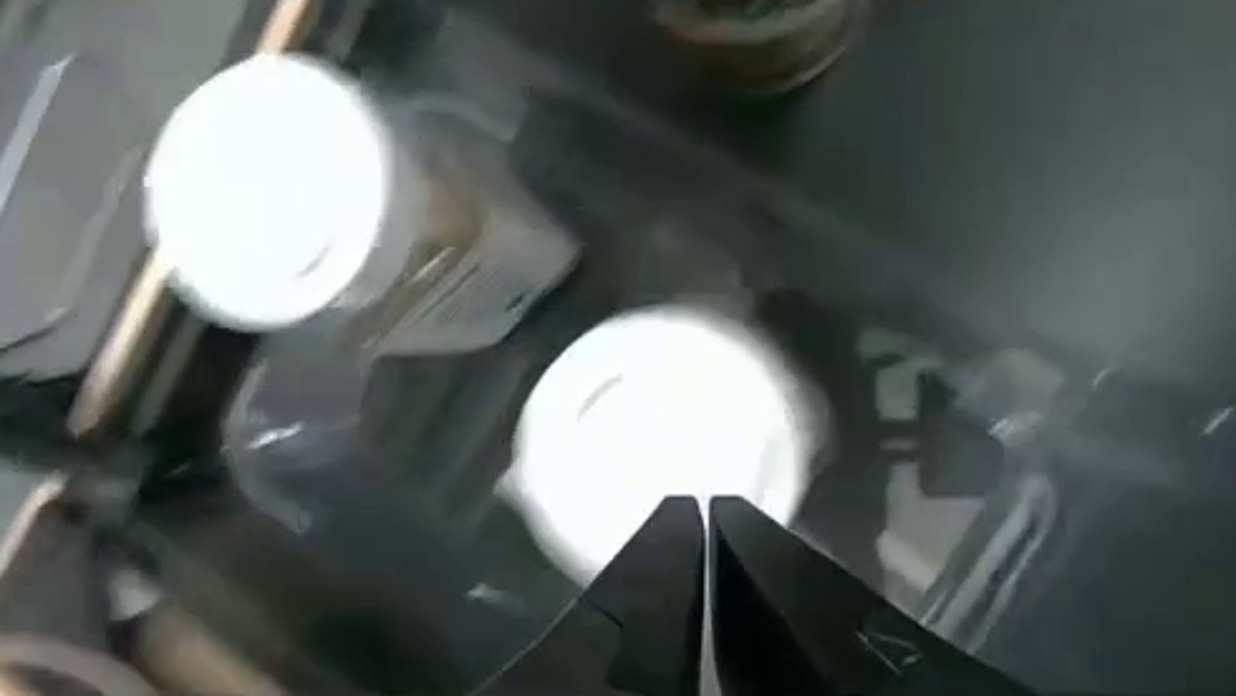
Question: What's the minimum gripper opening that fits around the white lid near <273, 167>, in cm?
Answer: 4.5 centimetres.

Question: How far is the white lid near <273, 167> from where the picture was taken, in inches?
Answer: 5.4 inches.

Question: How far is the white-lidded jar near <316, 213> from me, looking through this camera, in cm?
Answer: 13.7 centimetres.

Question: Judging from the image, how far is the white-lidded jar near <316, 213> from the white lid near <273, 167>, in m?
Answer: 0.011 metres.

